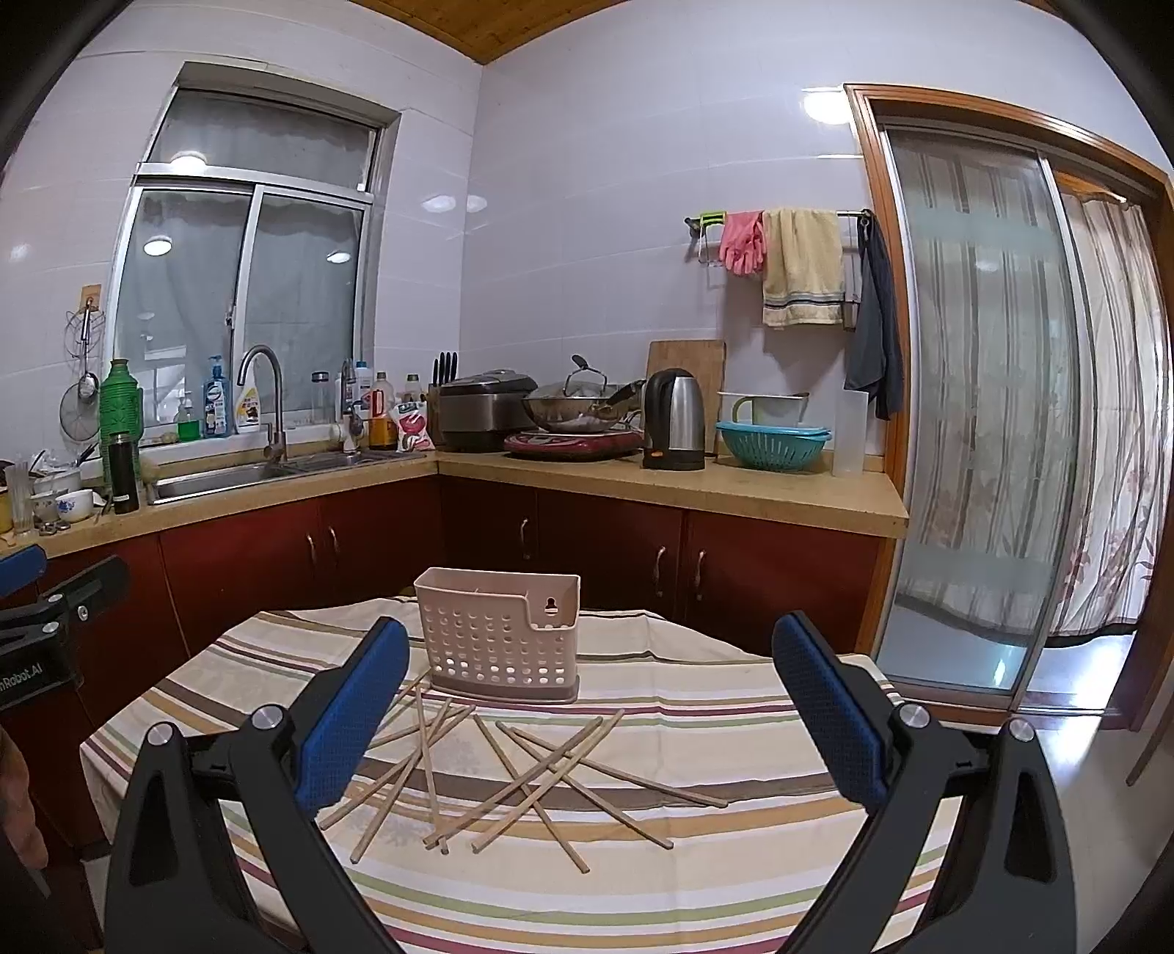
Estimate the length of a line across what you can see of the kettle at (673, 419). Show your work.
Physical size ≈ 14.3 cm
Edge pixels: (643, 419), (704, 419)
Apparent size = 704 − 643 = 61 px
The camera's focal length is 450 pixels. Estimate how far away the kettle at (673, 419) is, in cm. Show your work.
Distance from the camera = focal length × physical size / apparent size = 450 × 14.3 / 61 = 105.5 cm
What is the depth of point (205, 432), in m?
1.029
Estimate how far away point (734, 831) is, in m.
0.295
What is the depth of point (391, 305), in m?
1.573
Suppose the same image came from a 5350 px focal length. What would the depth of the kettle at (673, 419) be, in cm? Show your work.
Distance from the camera = focal length × physical size / apparent size = 5350 × 14.3 / 61 = 1254.2 cm
